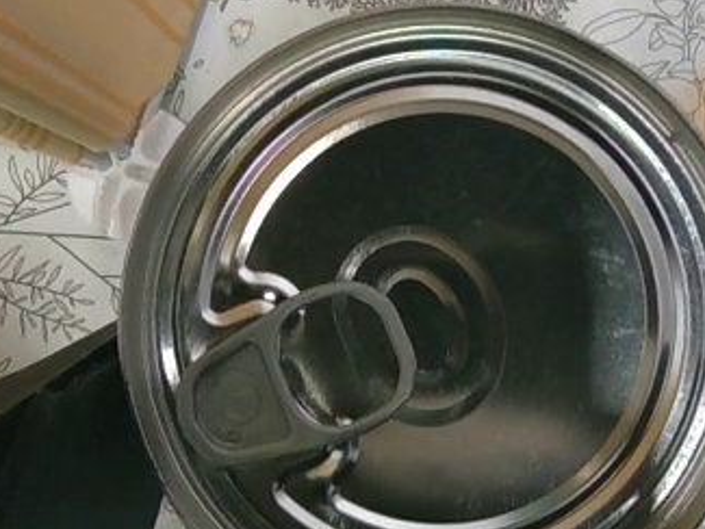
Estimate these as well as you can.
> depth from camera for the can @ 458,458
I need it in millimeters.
110 millimeters
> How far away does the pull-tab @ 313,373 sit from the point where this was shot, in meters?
0.106 meters
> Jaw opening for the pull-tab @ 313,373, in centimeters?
1.7 centimeters
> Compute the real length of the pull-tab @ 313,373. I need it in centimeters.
2.9 centimeters
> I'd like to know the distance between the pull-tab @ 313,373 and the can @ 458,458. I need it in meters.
0.022 meters
